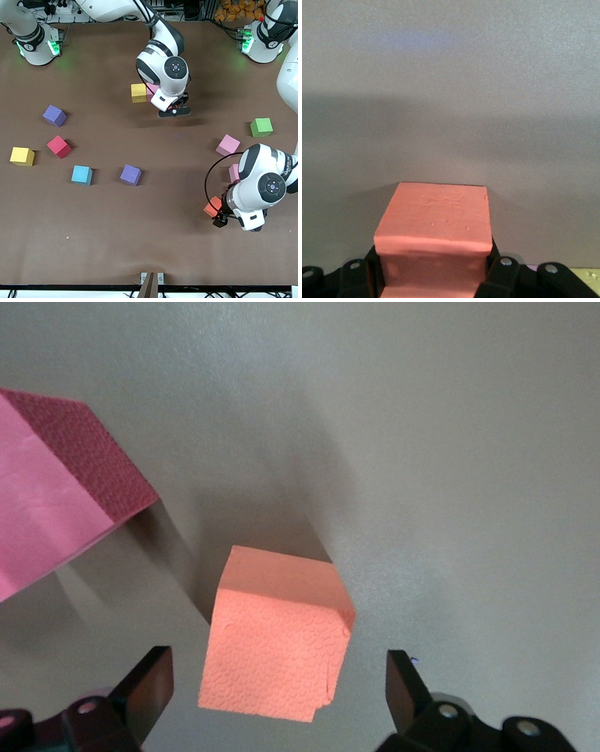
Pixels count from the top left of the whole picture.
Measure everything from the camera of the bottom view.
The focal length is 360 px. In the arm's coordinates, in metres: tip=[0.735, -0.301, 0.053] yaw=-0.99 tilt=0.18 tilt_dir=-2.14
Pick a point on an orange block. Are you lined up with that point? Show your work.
Orange block: at (278, 644)
Where the gripper would land: (280, 668)
Offset right in the image ≈ 0.000 m
Offset up in the image ≈ 0.016 m
Image right, in the arm's axes = (cos(yaw), sin(yaw)) = (cos(-0.99), sin(-0.99)) = (0.549, -0.836)
Image up, in the arm's axes = (-sin(yaw), cos(yaw)) = (0.836, 0.549)
Move = offset right × image right + offset up × image up = 0.000 × (0.549, -0.836) + 0.016 × (0.836, 0.549) = (0.013, 0.009) m
Target = tip + move = (0.735, -0.301) + (0.013, 0.009) = (0.748, -0.292) m
Distance to move = √(0.013² + 0.009²) = 0.016 m
Lined up (within 0.02 m)? 0.016 < 0.02, so yes
